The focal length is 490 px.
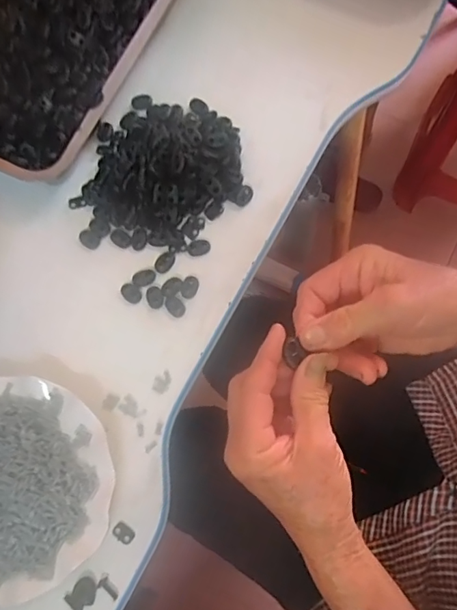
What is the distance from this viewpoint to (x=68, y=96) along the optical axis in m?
0.506

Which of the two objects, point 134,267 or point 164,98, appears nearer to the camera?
point 134,267

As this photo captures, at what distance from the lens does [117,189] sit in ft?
1.643

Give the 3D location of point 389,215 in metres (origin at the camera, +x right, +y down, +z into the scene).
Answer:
(0.400, -0.207, 1.219)

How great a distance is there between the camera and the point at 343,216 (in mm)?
975

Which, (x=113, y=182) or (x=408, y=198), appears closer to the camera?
(x=113, y=182)

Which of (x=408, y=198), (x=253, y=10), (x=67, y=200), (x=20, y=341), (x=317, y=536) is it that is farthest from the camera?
(x=408, y=198)

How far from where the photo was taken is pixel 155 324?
464 mm

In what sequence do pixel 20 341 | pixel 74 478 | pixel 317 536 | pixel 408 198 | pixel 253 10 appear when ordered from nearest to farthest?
pixel 317 536, pixel 74 478, pixel 20 341, pixel 253 10, pixel 408 198

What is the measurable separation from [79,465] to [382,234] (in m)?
1.031

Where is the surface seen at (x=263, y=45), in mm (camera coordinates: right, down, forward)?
(40, -267, 564)

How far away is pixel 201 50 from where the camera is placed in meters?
0.568

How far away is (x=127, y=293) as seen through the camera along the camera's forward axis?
47.6 cm

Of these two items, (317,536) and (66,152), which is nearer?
(317,536)

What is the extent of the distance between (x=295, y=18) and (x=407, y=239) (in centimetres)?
78.4

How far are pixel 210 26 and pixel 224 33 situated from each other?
0.058 ft

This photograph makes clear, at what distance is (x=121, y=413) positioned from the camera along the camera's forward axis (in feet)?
1.432

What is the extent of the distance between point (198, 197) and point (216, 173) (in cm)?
2.8

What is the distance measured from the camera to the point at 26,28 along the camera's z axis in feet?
1.787

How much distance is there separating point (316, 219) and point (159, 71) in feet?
2.205

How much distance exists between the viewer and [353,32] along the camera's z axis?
56.8cm

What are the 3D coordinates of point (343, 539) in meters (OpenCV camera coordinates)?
(0.073, 0.149, 0.283)

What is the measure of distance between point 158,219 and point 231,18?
250 millimetres
